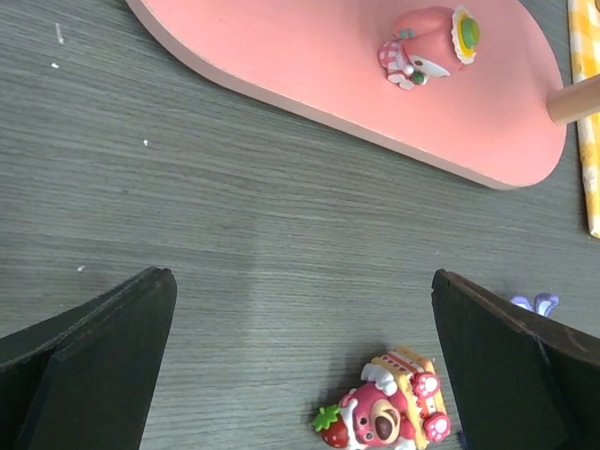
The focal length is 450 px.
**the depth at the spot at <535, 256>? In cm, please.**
39.4 centimetres

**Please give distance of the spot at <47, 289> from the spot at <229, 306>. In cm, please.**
8.9 centimetres

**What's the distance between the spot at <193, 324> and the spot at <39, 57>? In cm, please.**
15.4 centimetres

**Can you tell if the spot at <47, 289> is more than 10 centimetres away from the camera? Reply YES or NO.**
YES

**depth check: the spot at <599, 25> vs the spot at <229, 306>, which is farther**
the spot at <599, 25>

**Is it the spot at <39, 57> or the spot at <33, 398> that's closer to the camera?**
the spot at <33, 398>

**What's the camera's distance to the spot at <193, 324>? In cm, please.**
23.9 centimetres

